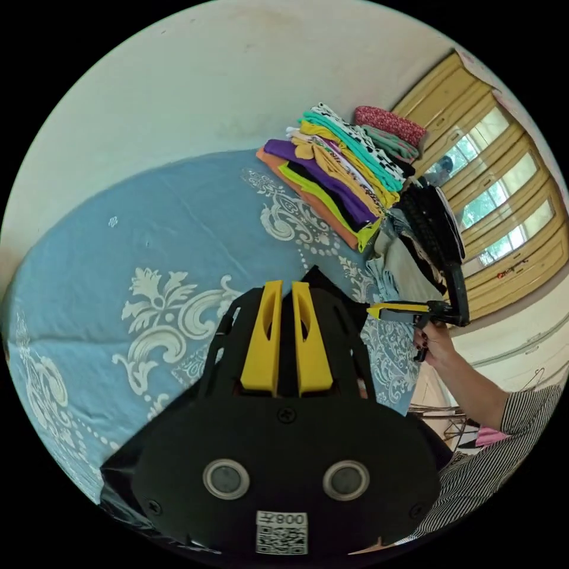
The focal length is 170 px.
Q: By how much does the camera's distance to pixel (373, 251) exceed its distance to pixel (169, 332)? I need it in cm.
A: 37 cm
Q: how far away is pixel (149, 306) from the camera in this shot
I need it in cm.
A: 27 cm
Q: In the actual world, pixel (200, 186) is how far from pixel (149, 306)? I need it in cm.
A: 38 cm
